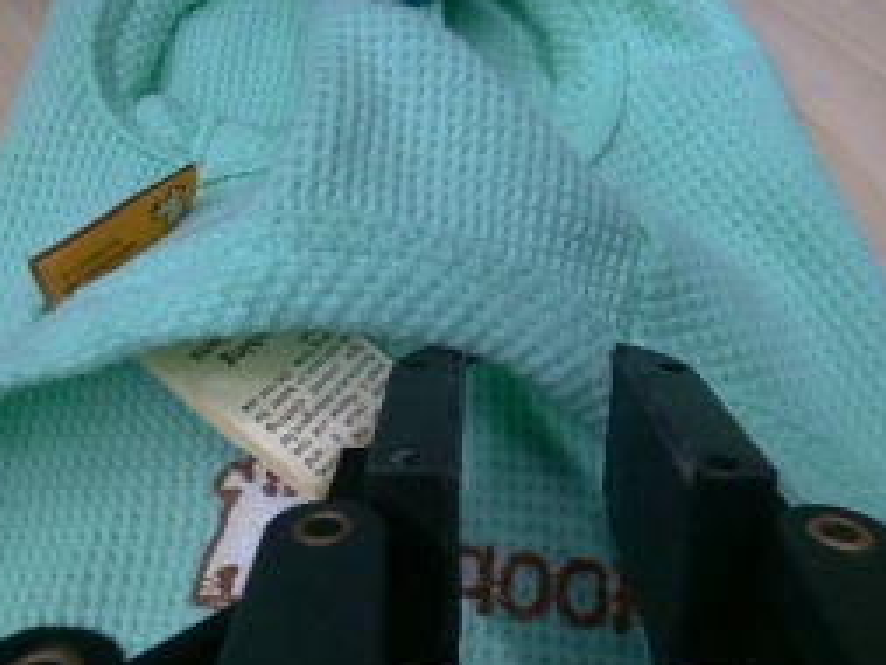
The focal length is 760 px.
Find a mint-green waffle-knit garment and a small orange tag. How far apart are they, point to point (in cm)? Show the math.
Mint-green waffle-knit garment: pixel (457, 215), depth ≈ 10.4 cm
Small orange tag: pixel (117, 243), depth ≈ 11.5 cm
Offset across the image ≈ 5.1 cm
Depth offset = 11.5 − 10.4 = 1.1 cm
Total distance = √(offset across the image² + depth offset²) = √(5.1² + 1.1²) = 5.2 cm
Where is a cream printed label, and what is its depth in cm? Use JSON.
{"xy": [285, 397], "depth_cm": 10.3}
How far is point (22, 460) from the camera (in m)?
0.106
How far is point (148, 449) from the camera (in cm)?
10.5
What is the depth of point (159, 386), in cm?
11.0
